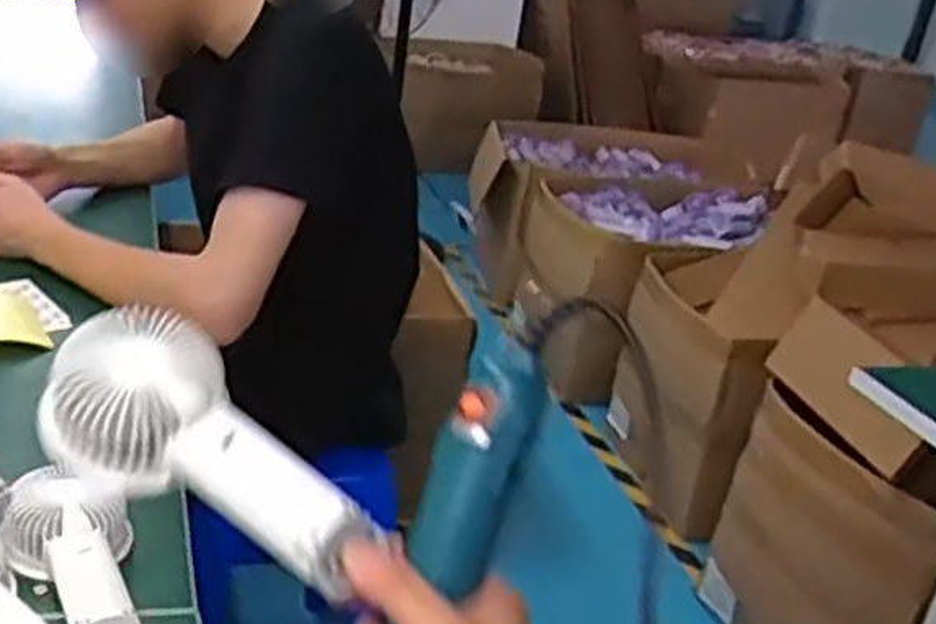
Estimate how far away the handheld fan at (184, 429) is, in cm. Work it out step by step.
Endpoints: (51, 368), (385, 534)
True size: about 17.3 cm
Size in the image = sqrt((385 - 51)^2 + (534 - 368)^2) = 373 px
Focal length: about 1070 px
Distance from the camera = focal length * true size / size in the image = 1070 * 17.3 / 373 = 49.6 cm
